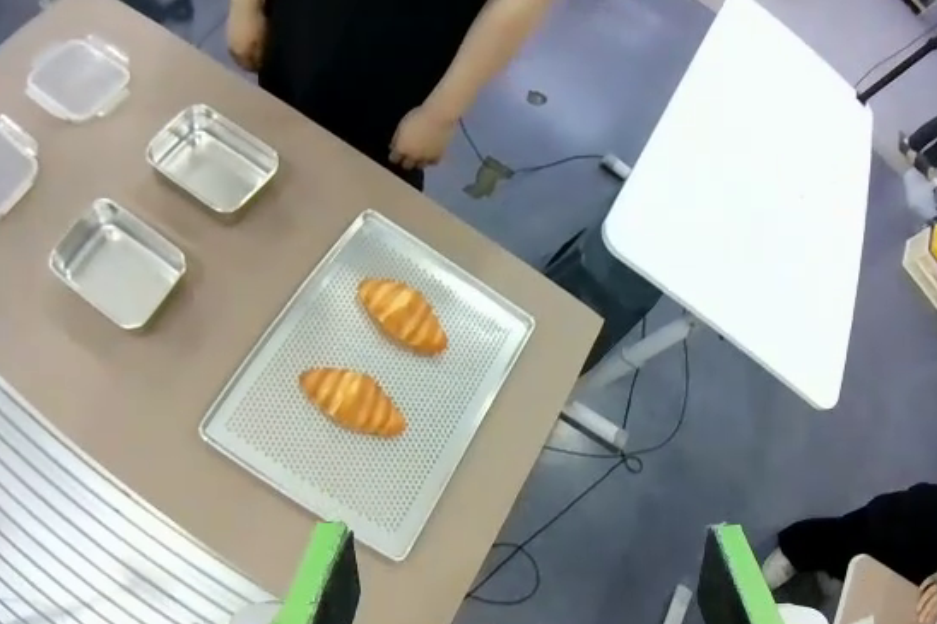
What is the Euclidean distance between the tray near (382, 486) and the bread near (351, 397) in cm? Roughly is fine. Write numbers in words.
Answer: Twelve centimetres.
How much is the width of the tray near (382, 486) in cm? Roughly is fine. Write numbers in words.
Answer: Thirty-one centimetres.
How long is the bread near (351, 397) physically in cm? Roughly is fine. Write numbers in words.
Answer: Twelve centimetres.
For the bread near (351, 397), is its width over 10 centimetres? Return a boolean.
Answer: False
